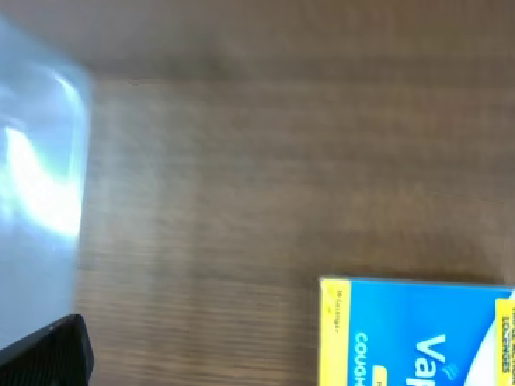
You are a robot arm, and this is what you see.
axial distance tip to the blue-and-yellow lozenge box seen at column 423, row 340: 63 millimetres
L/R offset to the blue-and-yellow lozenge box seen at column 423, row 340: 40 millimetres to the right
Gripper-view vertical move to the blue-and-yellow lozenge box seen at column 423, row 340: down
